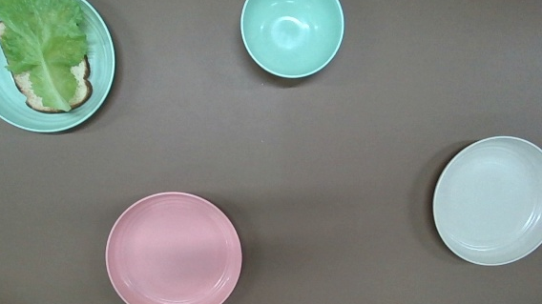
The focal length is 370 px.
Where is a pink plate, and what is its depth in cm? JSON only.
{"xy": [174, 256], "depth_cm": 56.3}
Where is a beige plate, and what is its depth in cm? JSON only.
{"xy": [492, 201], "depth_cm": 56.4}
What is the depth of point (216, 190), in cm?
55.4
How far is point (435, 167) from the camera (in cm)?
55.9
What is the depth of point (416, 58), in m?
0.538
